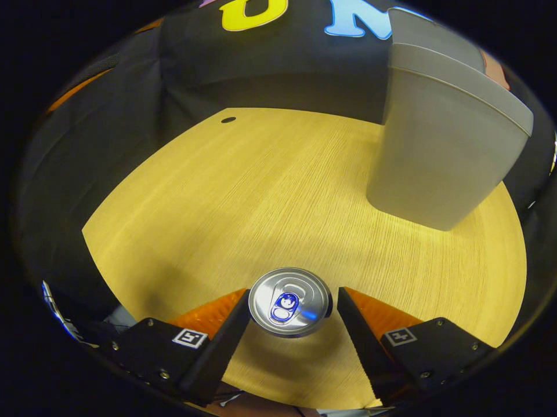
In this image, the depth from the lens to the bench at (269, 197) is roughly 30.6 centimetres.
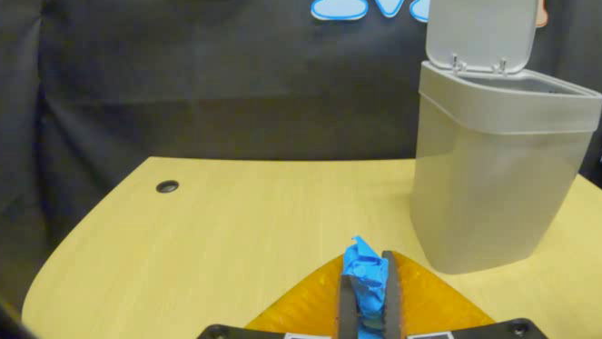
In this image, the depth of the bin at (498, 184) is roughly 26.1 centimetres.
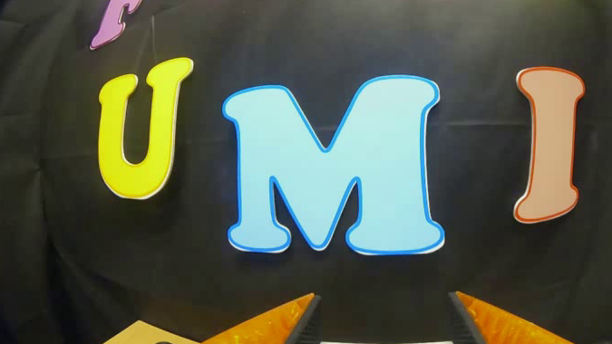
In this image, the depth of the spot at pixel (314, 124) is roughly 41.8 centimetres.
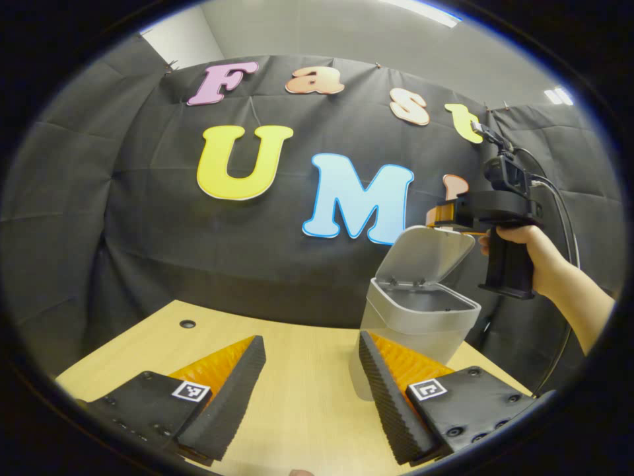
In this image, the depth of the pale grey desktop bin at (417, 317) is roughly 29.1 centimetres.
